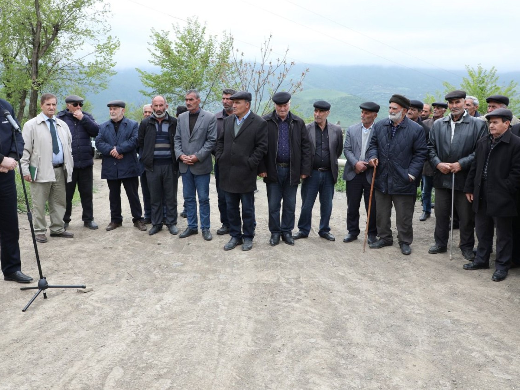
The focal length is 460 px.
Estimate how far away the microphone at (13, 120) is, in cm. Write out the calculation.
Edge pixels: (4, 110), (20, 131)
Physical size across the line of sight ≈ 27.7 cm
Size in pixels = √((20 − 4)² + (131 − 110)²) = 26 px
Distance from the camera = focal length × physical size ÷ size in pixels = 460 × 27.7 ÷ 26 = 490.1 cm
